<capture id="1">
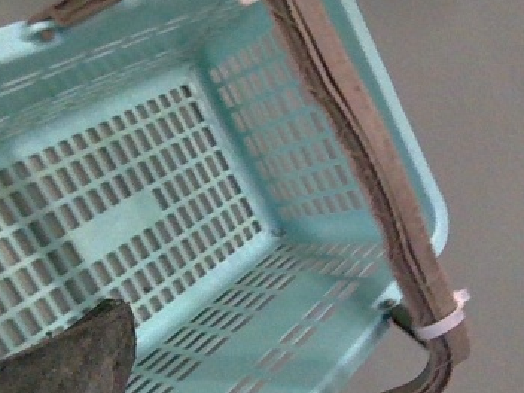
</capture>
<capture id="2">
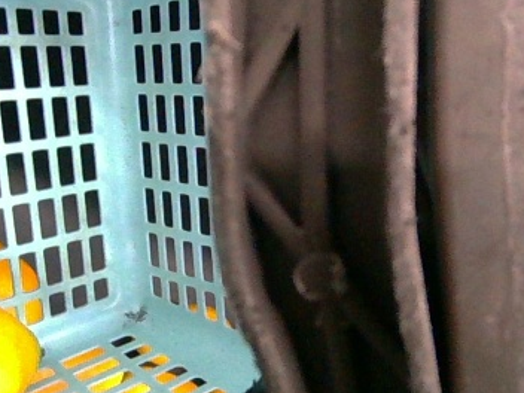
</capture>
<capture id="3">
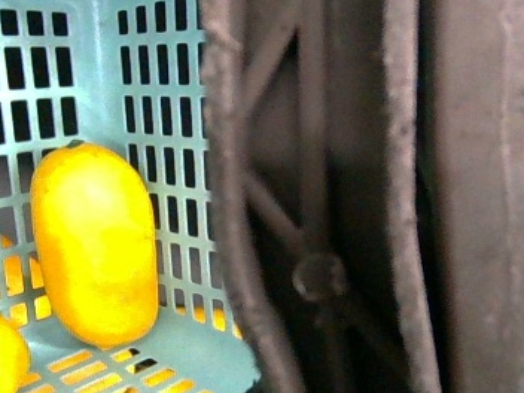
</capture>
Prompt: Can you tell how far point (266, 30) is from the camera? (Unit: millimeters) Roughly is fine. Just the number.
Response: 80

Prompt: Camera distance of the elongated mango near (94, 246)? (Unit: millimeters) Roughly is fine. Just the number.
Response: 305

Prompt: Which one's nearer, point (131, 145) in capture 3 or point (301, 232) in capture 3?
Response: point (301, 232) in capture 3

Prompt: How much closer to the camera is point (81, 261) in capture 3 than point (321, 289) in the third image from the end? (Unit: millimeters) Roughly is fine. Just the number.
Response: 195

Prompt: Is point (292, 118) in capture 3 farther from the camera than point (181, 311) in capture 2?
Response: no

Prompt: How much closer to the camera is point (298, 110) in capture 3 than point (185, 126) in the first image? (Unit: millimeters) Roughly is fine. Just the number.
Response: 495

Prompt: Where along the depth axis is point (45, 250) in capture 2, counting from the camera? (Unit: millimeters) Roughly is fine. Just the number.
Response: 349

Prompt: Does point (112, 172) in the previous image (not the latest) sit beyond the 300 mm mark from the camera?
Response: yes

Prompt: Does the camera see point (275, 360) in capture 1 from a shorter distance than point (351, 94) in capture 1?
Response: no

